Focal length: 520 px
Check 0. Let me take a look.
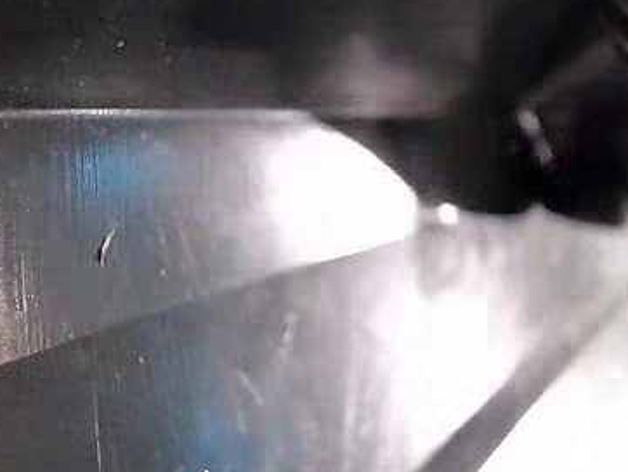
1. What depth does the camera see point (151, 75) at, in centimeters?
10.6 centimetres
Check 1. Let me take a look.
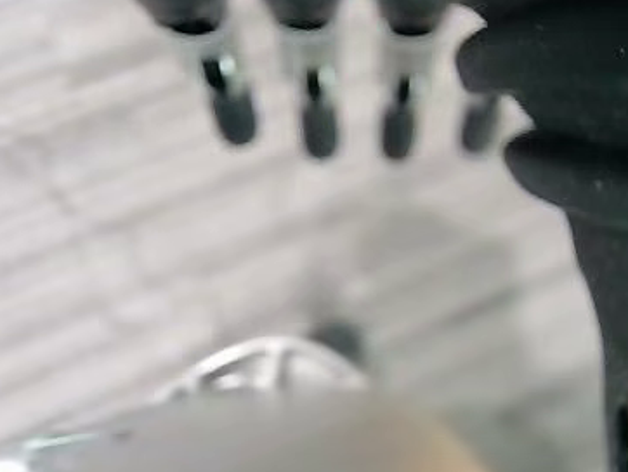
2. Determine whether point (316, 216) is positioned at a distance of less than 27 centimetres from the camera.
no
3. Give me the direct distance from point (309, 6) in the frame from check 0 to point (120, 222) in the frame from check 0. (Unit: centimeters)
5.9 centimetres
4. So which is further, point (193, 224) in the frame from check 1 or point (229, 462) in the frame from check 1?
point (193, 224) in the frame from check 1
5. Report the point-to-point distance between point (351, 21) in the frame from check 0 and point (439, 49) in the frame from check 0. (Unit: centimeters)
2.5 centimetres
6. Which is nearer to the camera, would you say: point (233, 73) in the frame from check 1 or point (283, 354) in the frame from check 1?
point (233, 73) in the frame from check 1
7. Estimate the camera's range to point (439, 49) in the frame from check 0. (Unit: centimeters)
12.8 centimetres
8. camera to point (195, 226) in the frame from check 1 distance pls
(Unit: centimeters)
60.1 centimetres
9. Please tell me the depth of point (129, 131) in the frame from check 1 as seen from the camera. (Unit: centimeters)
61.8 centimetres
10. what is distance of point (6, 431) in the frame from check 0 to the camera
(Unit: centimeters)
10.2 centimetres
